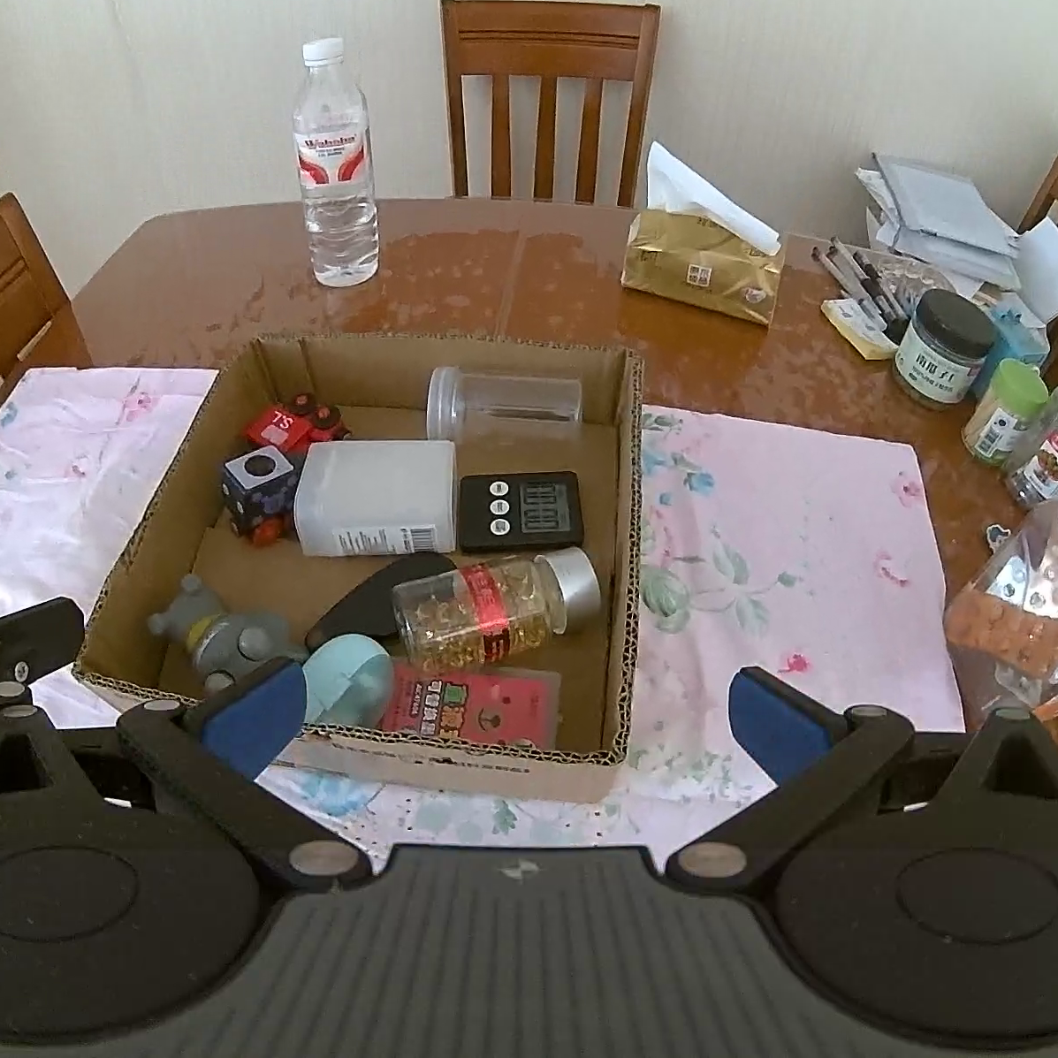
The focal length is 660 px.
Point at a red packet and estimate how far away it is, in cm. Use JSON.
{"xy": [476, 701], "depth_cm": 30.3}
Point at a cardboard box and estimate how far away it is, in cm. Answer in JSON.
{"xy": [631, 529], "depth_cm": 30.1}
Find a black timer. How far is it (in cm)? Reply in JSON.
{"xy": [521, 511], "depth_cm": 37.1}
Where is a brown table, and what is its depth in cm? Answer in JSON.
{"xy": [454, 290], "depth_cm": 54.1}
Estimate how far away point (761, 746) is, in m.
0.116
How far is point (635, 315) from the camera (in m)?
0.522
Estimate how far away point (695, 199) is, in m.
0.458
